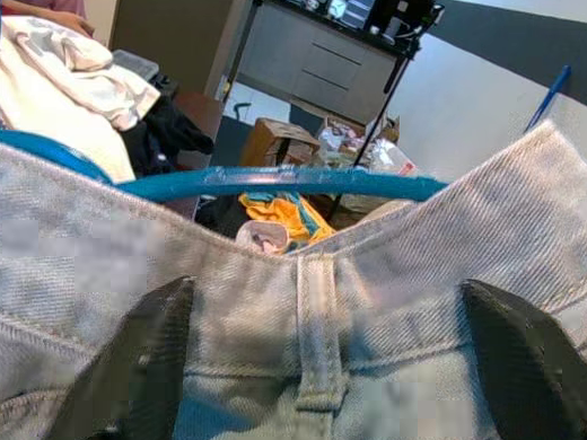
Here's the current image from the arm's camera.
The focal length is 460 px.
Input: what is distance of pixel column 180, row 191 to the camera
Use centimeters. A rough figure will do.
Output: 10 cm
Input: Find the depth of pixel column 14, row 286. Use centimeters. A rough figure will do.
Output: 10 cm
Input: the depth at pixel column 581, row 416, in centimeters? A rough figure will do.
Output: 7 cm
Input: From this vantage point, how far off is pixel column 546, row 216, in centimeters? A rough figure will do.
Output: 10 cm
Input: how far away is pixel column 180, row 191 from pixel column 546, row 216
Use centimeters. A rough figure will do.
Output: 8 cm
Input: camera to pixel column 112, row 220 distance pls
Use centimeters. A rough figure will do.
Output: 10 cm
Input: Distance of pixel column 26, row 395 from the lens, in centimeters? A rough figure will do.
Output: 10 cm
